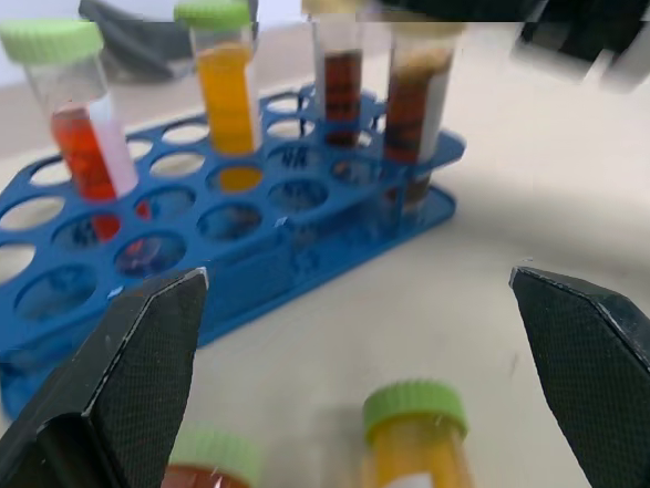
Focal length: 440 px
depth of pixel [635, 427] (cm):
6
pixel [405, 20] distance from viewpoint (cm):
18
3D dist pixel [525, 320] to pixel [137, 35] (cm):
52
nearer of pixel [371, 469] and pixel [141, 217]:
pixel [371, 469]
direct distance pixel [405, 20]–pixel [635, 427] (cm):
17
